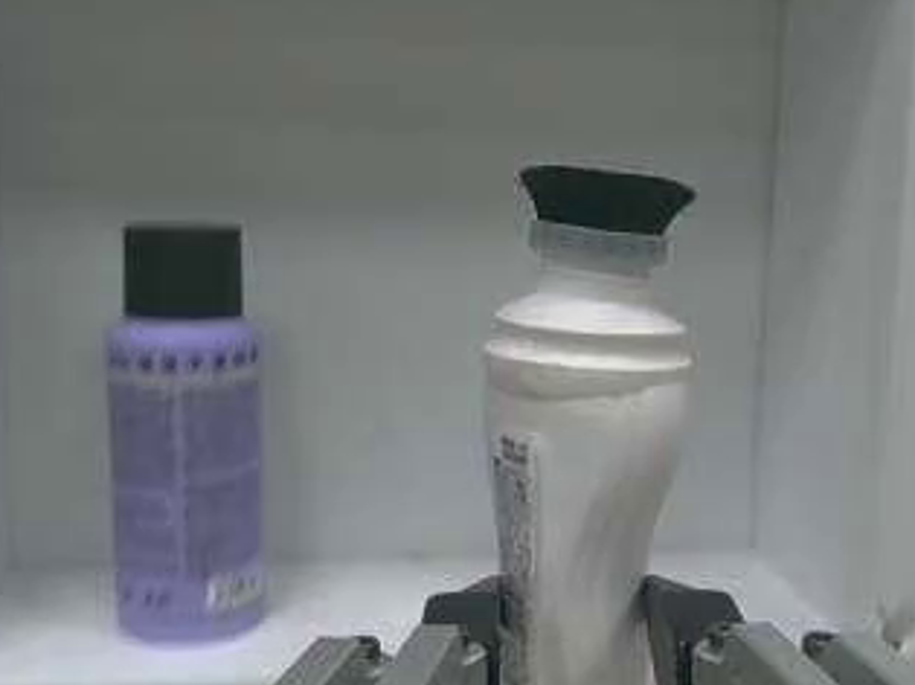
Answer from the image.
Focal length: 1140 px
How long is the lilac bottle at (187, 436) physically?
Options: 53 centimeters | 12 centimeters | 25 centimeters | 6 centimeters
12 centimeters
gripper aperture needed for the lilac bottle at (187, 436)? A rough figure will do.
4 centimeters.
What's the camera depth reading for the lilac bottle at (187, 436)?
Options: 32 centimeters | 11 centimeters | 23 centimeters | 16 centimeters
32 centimeters
